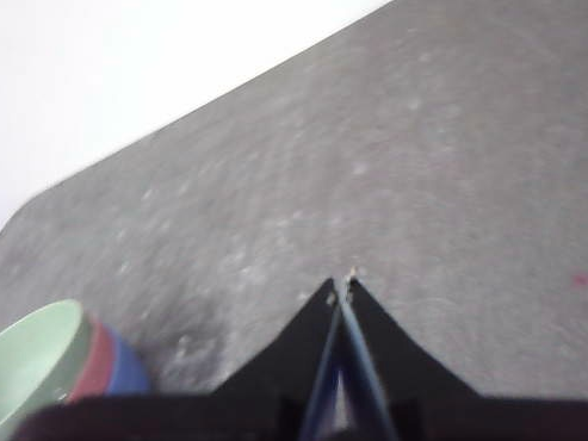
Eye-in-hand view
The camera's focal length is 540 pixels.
What forward distance along the gripper's pointing direction separates the fingertips from the green bowl at (x=25, y=371)? No need to be exact.
Answer: 25 centimeters.
how far in front of the tool tip is the blue bowl at (x=129, y=379), along the approach
No need to be exact.
Answer: 20 centimeters.
Say the move that gets the fingers lined up with the green bowl at (x=25, y=371). No need to be exact.
Answer: 26 centimeters left, 23 centimeters down.
Gripper needs to face the blue bowl at (x=129, y=379). What's the shift across and up/down? No need to be exact.
Answer: 15 centimeters left, 20 centimeters down.
